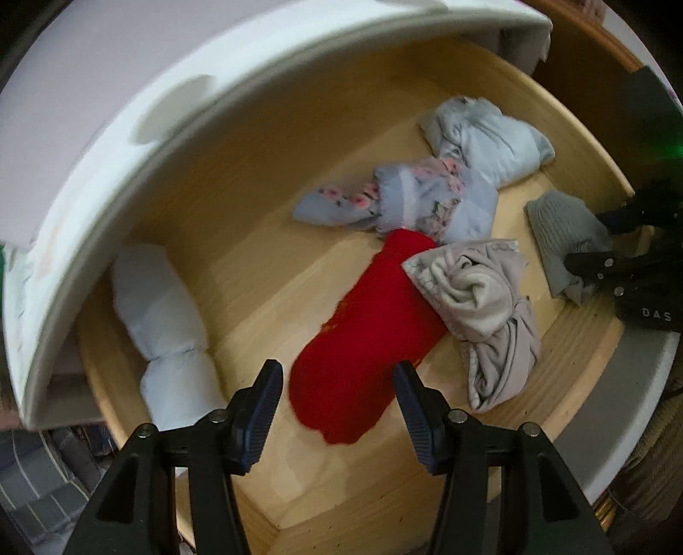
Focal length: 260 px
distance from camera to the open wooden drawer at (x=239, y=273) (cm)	19.7
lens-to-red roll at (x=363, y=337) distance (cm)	13.0
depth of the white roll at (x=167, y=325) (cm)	15.0
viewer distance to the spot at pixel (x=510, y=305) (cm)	10.5
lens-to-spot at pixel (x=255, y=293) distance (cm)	19.3
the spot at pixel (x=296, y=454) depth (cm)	16.9
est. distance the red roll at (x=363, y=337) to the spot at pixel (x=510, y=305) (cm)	7.5
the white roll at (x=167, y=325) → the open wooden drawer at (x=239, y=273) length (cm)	7.1
